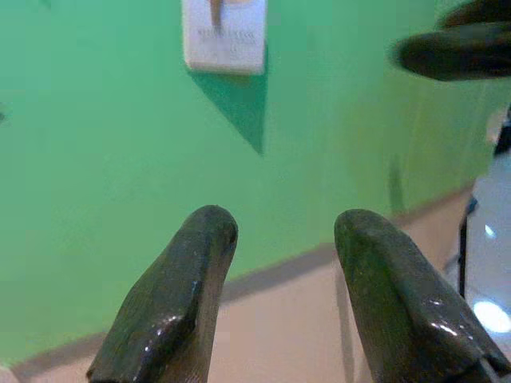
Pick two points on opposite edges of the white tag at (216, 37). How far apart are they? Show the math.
Real size ≈ 4.9 cm
Opposite edges: (184, 37), (264, 37)
Size in pixels = 264 - 184 = 80 px
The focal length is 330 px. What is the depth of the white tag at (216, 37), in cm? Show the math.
Distance = focal length * real size / size in pixels = 330 * 4.9 / 80 = 20.2 cm
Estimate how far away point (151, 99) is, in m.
0.21
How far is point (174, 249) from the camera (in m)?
0.07
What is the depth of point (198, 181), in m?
0.25
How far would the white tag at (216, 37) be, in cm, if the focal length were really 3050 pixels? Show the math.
Distance = focal length * real size / size in pixels = 3050 * 4.9 / 80 = 186.8 cm
